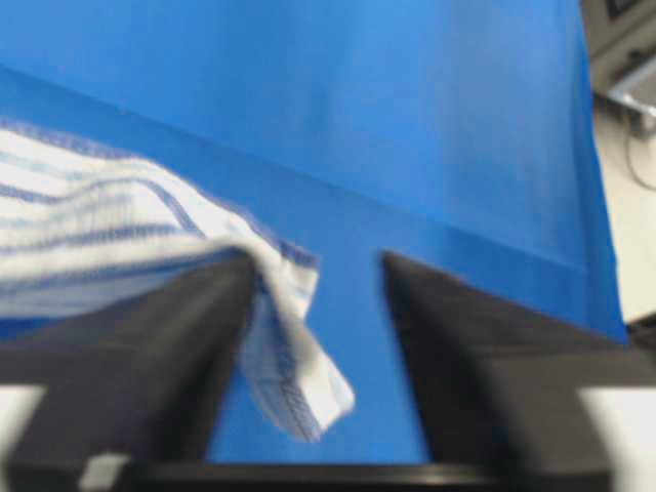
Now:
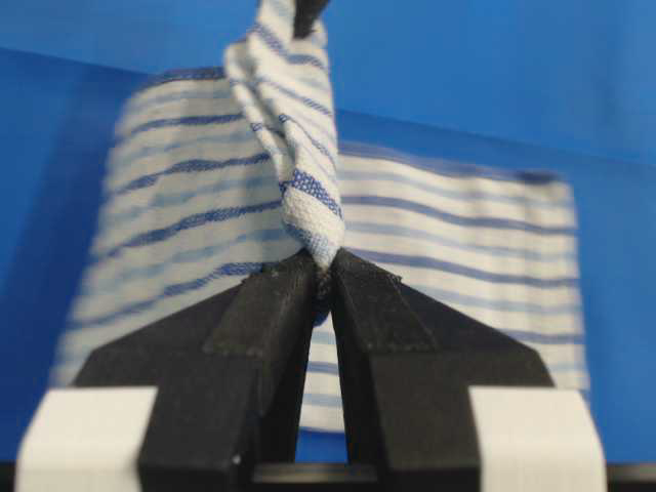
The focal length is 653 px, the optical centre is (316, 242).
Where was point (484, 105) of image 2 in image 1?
[174, 91]
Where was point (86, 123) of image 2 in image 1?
out of view
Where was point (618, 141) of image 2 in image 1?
[321, 162]
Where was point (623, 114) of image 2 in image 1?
[333, 132]
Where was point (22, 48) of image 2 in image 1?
out of view
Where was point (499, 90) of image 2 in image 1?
[197, 78]
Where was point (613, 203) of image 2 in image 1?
[300, 230]
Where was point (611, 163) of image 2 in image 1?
[308, 184]
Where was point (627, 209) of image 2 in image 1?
[315, 239]
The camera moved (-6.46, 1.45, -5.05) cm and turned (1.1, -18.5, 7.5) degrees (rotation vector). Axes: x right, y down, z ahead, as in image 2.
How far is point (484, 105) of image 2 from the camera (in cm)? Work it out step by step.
Match in image 1: (174, 91)
Lens distortion: small
Without the rotation = (174, 91) rotated by (-1.1, 18.5, -7.5) degrees = (370, 113)
Parallax in x = 370 - 484 = -114 px
Pixels from centre = 370 - 316 = 54 px
Depth = (focal length * move right - pixels from centre * move ahead) / parallax = (653 * (-6.46) - 54 * (-5.05)) / (-114) = (-4218.38 - (-272.7)) / (-114) = -3945.68 / (-114) = 34.6 cm
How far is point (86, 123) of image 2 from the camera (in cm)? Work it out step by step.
Match in image 1: out of view, so can't triangulate
Estimated depth ~ 30.4 cm
